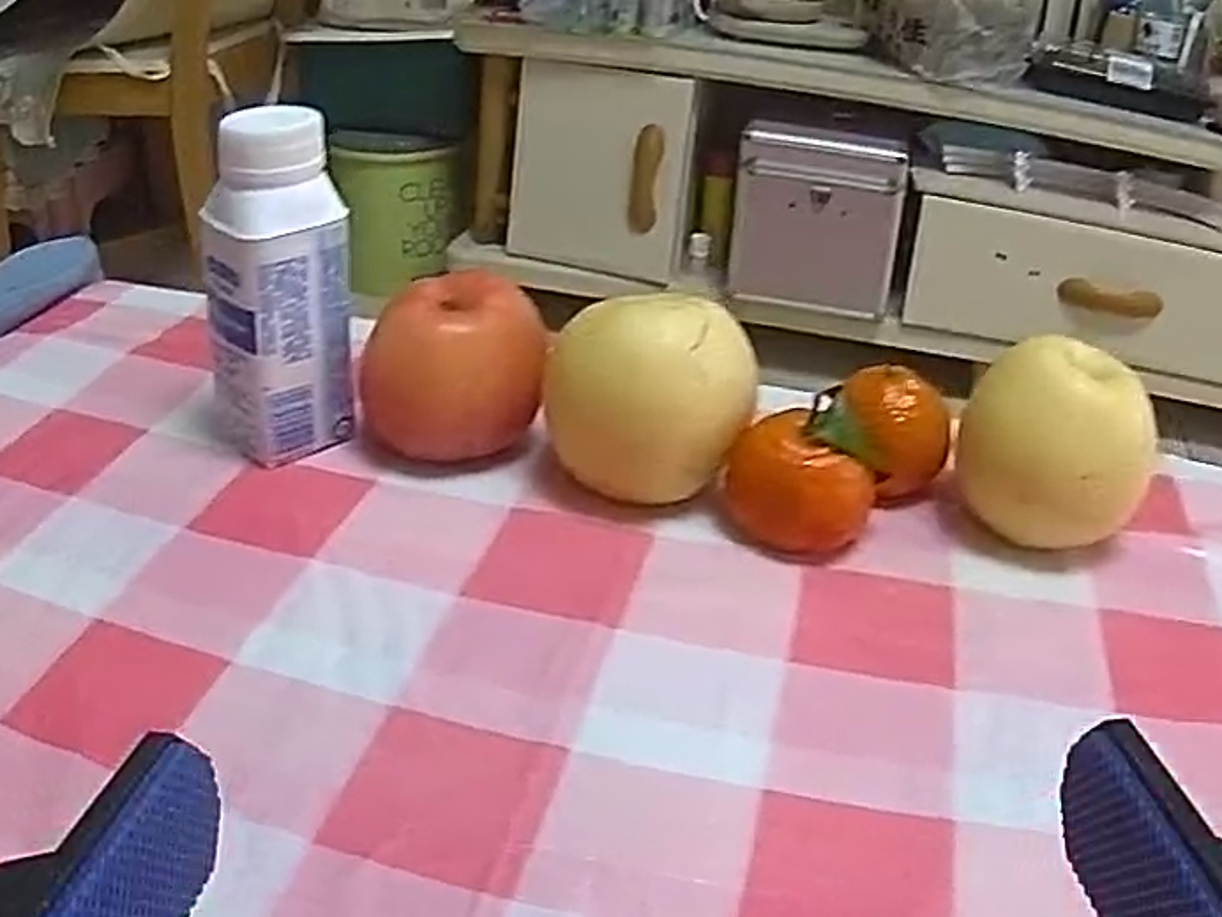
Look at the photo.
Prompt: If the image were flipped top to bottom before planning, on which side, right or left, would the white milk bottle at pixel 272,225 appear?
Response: Left.

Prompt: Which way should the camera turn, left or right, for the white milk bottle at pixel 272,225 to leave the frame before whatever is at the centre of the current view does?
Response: Right.

